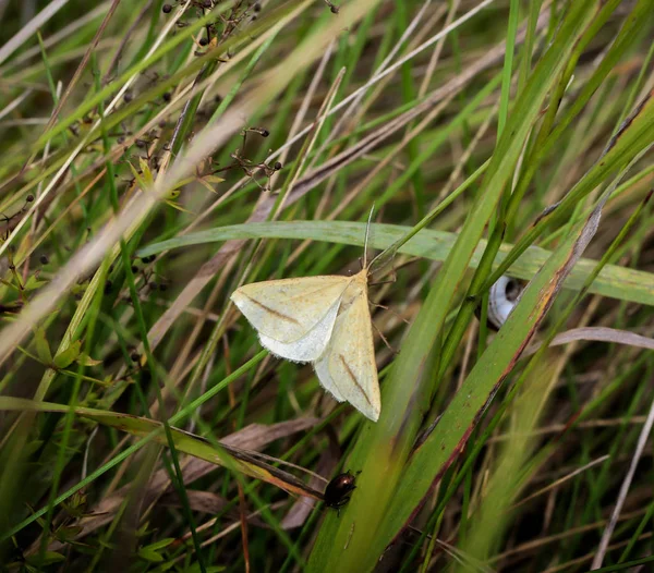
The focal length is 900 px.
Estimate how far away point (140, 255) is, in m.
0.086
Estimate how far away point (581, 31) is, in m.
0.069
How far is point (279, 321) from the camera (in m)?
0.081
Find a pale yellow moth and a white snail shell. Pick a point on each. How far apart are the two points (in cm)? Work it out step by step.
Pale yellow moth: pixel (321, 330), depth ≈ 8.2 cm
White snail shell: pixel (503, 300), depth ≈ 8.7 cm
Gap across the image ≈ 1.8 cm
Depth gap = 8.7 - 8.2 = 0.5 cm
Total distance = sqrt(gap across the image^2 + depth gap^2) = sqrt(1.8^2 + 0.5^2) = 1.9 cm
